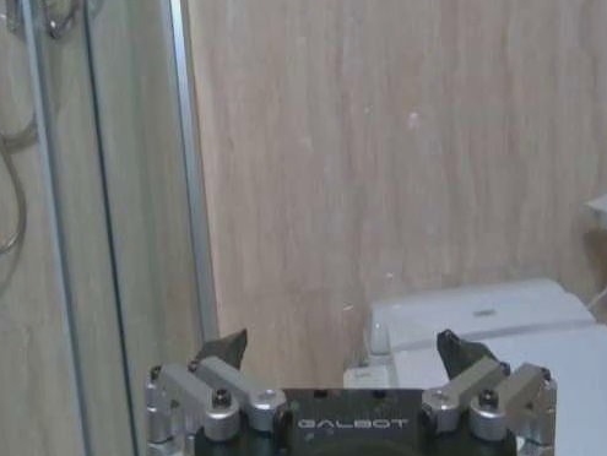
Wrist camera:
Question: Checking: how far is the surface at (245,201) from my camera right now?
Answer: About 96.1 cm

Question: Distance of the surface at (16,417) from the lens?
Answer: About 105.8 cm

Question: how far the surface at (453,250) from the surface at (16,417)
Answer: About 114.0 cm

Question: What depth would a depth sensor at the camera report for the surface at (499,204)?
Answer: About 94.2 cm

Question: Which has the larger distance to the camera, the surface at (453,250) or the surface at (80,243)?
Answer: The surface at (453,250)

